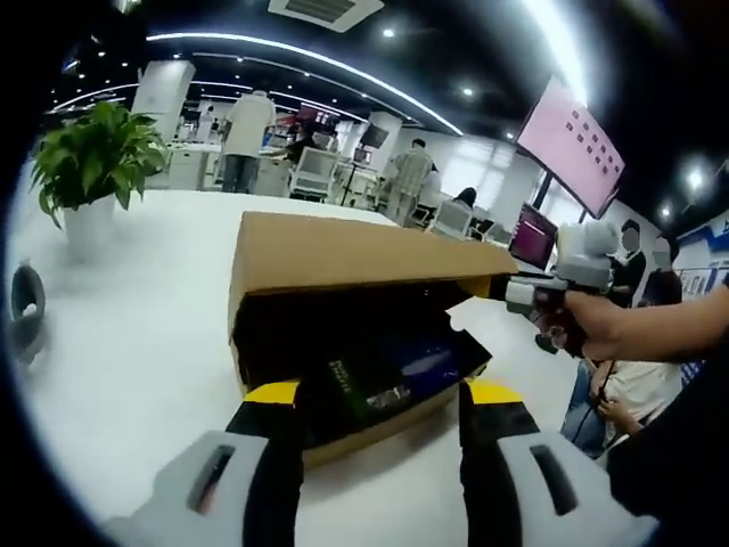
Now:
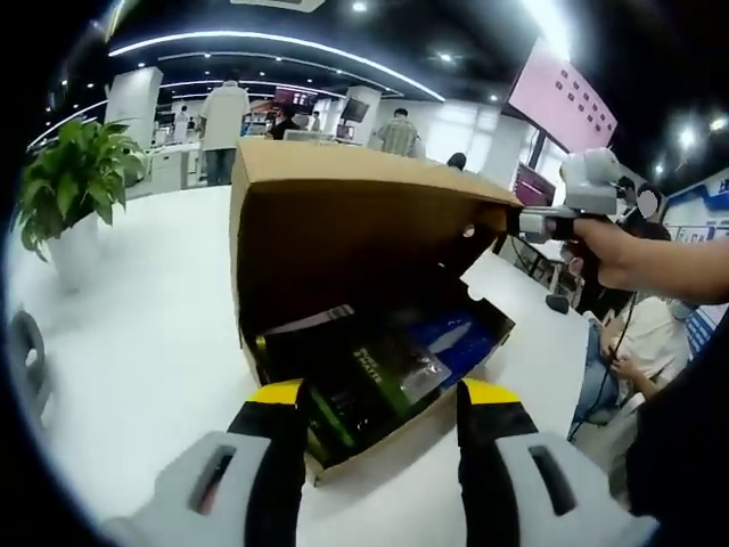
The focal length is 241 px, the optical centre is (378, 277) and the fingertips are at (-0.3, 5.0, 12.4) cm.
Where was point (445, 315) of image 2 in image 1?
[426, 341]
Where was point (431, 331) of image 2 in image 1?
[407, 354]
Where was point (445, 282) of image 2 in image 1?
[430, 311]
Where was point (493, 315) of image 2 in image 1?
[472, 346]
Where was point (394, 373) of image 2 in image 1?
[364, 386]
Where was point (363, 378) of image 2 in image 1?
[334, 386]
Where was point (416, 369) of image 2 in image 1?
[386, 387]
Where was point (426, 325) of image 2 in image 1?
[404, 349]
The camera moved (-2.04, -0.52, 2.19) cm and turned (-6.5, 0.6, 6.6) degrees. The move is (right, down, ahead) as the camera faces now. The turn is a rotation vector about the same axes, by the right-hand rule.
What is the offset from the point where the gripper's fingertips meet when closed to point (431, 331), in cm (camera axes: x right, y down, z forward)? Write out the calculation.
Match in image 1: (407, 354)
Lens distortion: small
Without the rotation = (407, 354) rotated by (6.5, -0.6, -6.6) degrees = (411, 321)
Shift in x = 411 - 431 = -20 px
Pixels from centre = 411 - 378 = 33 px
Depth = (focal length × move right - pixels from centre × move ahead) / shift = (241 × (-2.04) - 33 × 2.19) / (-20) = (-491.64 - 72.27) / (-20) = -563.91 / (-20) = 28.2 cm
Right of the camera ≈ 6.4 cm
Down from the camera ≈ 6.4 cm
Offset = (right, down, depth) - fingertips = (6.4, 6.4, 28.2) - (-0.3, 5.0, 12.4) = (6.7, 1.4, 15.8) cm
Between the fingers? no
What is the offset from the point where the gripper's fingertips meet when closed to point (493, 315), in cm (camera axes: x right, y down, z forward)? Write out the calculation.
Match in image 1: (472, 346)
Lens distortion: too large to triangulate
Depth by eye ≈ 30.1 cm
Right of the camera ≈ 15.9 cm
Down from the camera ≈ 5.1 cm
Offset = (right, down, depth) - fingertips = (15.9, 5.1, 30.1) - (-0.3, 5.0, 12.4) = (16.2, 0.1, 17.7) cm
Between the fingers? no
